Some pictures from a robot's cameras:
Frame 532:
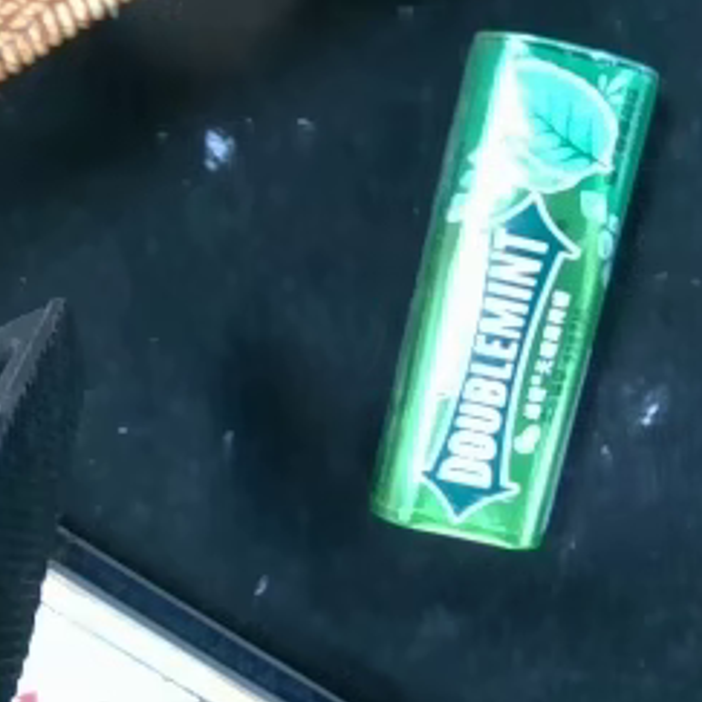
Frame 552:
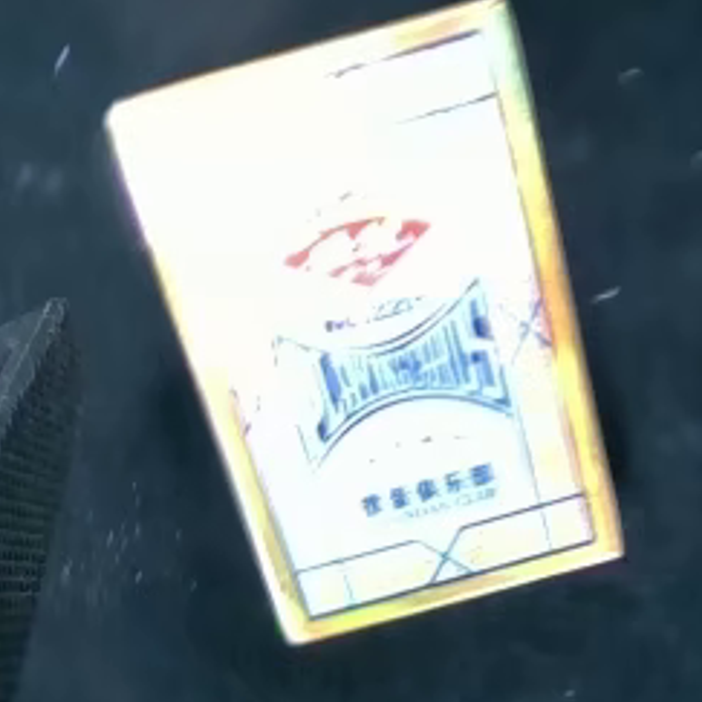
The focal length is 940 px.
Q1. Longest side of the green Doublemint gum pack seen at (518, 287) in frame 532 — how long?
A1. Approximately 80 mm.

